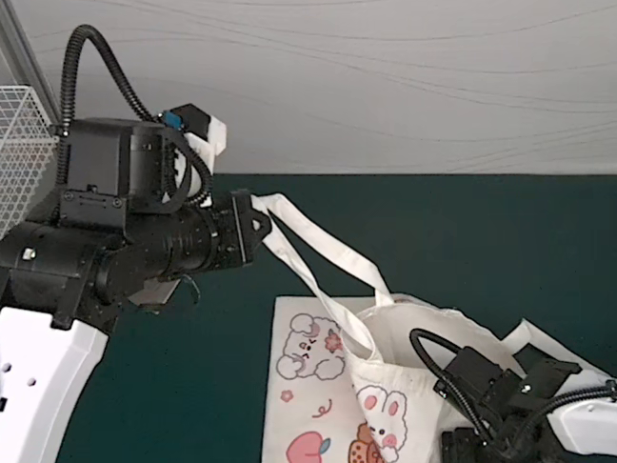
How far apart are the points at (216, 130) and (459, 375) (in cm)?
34.3
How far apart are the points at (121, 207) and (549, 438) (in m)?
0.417
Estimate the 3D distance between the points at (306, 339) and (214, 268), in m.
0.432
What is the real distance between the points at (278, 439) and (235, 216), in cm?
43.4
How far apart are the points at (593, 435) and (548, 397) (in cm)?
5.6
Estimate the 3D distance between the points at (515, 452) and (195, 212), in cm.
36.4
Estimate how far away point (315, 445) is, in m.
0.914
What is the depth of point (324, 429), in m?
0.919
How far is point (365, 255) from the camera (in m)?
0.802
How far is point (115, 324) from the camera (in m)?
0.483
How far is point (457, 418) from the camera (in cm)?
73.1
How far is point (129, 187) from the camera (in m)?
0.510
